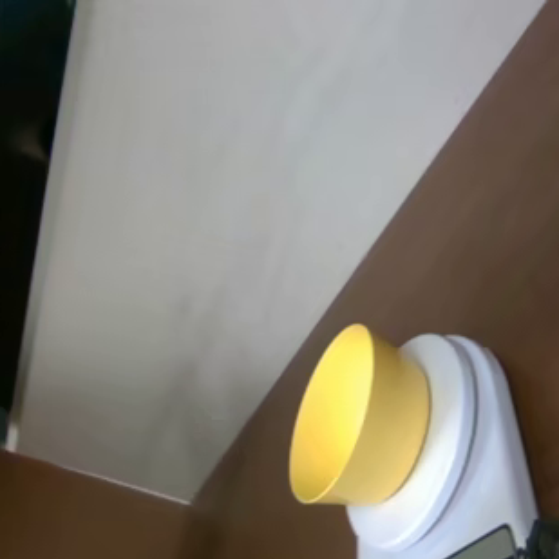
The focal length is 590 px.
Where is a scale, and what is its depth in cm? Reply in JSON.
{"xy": [442, 534], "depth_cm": 32.2}
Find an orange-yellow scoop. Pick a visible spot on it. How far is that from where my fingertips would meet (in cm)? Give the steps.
Where the fingertips would meet: at (245, 540), depth ≈ 9.5 cm
Orange-yellow scoop: at (382, 426), depth ≈ 32.8 cm
Ahead = object depth - fingertip depth = 32.8 - 9.5 = 23.3 cm
Right of the fingertips ≈ 7.6 cm
Down from the fingertips ≈ 2.2 cm
Total distance = √(ahead² + right² + down²) = √(23.3² + 7.6² + 2.2²) = 24.6 cm
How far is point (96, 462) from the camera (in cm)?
113.6
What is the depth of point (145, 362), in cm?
90.8
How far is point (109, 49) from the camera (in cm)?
57.9
